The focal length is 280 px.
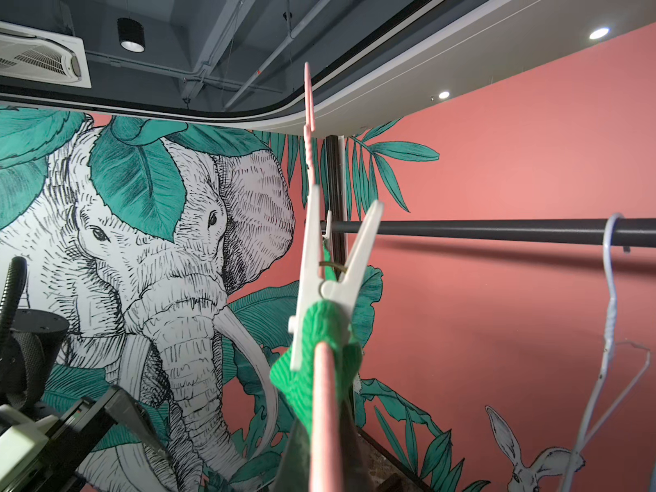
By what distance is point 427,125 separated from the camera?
67.3 cm

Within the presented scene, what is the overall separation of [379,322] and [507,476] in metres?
0.428

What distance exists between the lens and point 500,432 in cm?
61.3

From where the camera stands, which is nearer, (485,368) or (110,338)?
(110,338)

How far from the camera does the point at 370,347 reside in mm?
905

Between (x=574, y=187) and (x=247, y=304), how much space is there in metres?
0.735

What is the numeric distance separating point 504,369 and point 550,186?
1.170 ft

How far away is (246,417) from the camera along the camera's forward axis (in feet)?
2.541

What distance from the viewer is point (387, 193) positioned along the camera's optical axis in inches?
30.99

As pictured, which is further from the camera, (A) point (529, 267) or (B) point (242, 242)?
(B) point (242, 242)

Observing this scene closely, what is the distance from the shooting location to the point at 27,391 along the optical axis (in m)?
0.251

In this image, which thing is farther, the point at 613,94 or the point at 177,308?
the point at 177,308

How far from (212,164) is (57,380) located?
527 mm

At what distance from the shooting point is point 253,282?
0.758 m

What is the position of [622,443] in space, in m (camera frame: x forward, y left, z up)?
(0.466, -0.487, -0.306)

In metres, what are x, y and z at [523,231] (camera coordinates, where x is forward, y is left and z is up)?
(0.256, -0.177, 0.012)

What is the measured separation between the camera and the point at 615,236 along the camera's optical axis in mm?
210

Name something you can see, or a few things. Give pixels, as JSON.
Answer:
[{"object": "pink wire hanger", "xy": [324, 409]}]
